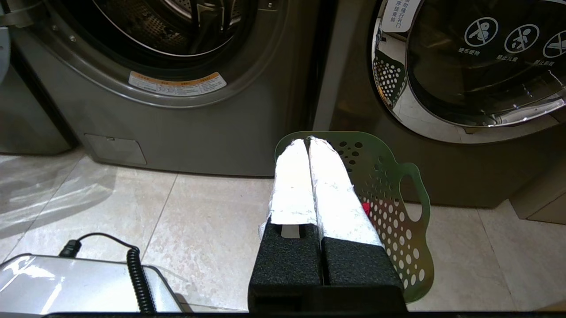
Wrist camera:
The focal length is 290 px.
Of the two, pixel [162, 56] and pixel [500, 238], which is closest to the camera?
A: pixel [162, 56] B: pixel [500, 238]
A
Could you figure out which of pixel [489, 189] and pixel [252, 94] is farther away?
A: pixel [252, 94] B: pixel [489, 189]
B
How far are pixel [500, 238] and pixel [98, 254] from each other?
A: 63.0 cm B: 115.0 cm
B
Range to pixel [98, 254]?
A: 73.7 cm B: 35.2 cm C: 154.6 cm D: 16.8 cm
A
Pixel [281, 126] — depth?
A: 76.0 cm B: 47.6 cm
A
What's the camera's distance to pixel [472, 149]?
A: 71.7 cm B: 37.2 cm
A
